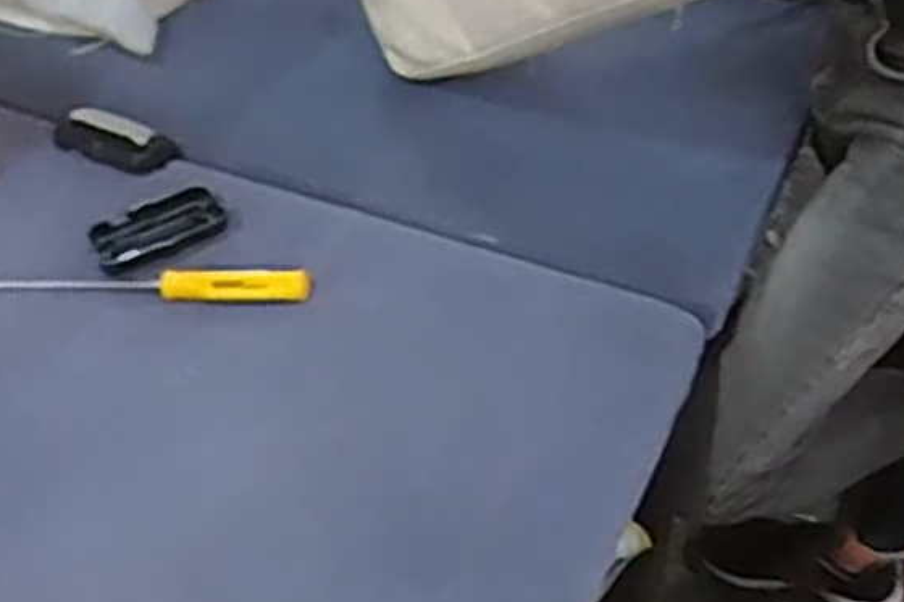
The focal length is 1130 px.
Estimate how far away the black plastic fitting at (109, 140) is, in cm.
102.5
